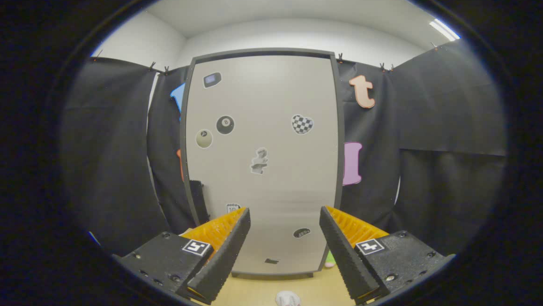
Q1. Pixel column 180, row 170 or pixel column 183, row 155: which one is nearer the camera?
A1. pixel column 183, row 155

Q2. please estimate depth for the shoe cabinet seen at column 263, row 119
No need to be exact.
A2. roughly 0.33 metres

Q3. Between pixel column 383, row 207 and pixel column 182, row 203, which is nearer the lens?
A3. pixel column 383, row 207

